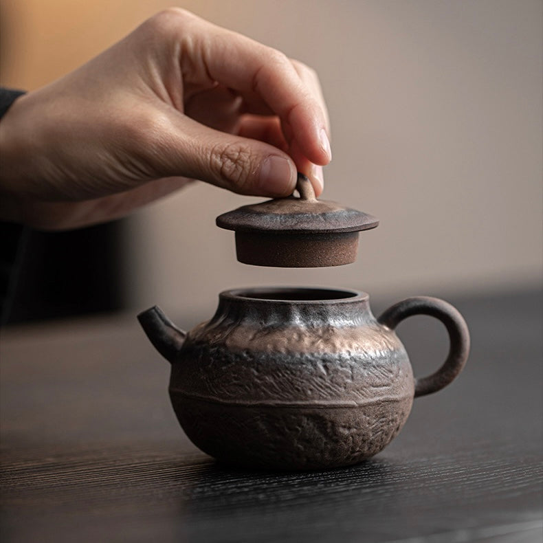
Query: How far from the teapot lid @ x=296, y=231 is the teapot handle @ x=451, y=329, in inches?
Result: 3.3 in
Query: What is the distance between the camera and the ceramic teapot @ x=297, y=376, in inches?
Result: 20.9 in
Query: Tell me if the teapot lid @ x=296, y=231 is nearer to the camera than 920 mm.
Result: yes
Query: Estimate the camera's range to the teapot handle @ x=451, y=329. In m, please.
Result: 0.575 m
